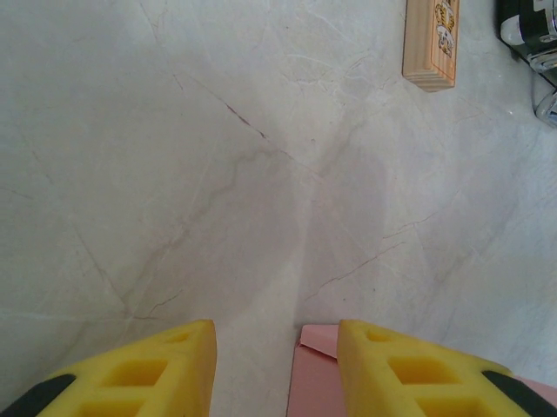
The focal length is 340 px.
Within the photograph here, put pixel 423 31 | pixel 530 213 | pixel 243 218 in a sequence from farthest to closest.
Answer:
pixel 530 213 → pixel 423 31 → pixel 243 218

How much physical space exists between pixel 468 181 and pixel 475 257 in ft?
0.176

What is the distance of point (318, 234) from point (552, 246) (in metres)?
0.359

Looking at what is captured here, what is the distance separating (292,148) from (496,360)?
0.254 meters

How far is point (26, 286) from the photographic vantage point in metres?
0.077

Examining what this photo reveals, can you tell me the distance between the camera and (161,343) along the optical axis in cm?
7.5

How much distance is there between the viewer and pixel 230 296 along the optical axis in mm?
111

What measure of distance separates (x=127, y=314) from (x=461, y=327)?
213mm

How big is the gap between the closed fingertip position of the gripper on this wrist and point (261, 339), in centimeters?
2.9

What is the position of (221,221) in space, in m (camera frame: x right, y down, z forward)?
(-0.017, 0.004, 0.109)

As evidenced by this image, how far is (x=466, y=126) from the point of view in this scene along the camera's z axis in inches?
8.78

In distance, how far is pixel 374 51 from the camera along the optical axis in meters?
0.160

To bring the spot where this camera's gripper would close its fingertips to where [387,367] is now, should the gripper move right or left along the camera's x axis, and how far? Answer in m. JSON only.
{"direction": "right", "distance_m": 0.021}

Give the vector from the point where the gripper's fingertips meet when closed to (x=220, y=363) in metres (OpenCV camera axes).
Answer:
(-0.018, 0.014, 0.016)

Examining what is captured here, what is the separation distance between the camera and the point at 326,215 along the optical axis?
13.9 cm

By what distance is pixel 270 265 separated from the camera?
0.398 feet

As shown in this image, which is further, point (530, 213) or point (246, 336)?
point (530, 213)

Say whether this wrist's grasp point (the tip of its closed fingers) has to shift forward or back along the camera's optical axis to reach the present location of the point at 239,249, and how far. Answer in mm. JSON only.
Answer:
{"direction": "forward", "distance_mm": 21}

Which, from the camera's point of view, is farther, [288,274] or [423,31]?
[423,31]

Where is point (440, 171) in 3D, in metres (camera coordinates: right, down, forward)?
(0.099, -0.023, 0.201)

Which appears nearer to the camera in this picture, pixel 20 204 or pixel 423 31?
pixel 20 204

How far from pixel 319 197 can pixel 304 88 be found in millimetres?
43

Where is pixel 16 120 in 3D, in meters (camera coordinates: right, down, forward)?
(-0.058, -0.020, 0.076)

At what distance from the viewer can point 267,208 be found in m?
0.121

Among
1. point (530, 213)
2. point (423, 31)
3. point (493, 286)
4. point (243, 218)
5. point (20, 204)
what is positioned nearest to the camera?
point (20, 204)

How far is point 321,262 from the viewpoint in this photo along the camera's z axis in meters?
0.138

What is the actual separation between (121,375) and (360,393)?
0.165 feet
